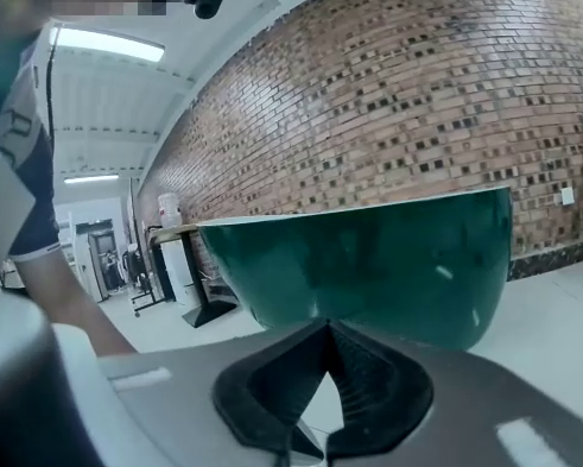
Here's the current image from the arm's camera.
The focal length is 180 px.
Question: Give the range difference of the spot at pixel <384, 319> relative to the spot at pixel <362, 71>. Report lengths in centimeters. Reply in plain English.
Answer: Around -39.8 cm, I think.

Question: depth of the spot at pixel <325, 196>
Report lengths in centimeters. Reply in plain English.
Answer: Roughly 107.1 cm.

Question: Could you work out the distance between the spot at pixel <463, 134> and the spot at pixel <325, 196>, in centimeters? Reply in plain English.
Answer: I get 83.4 cm.

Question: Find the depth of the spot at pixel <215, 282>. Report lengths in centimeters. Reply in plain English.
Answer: 207.5 cm from the camera.

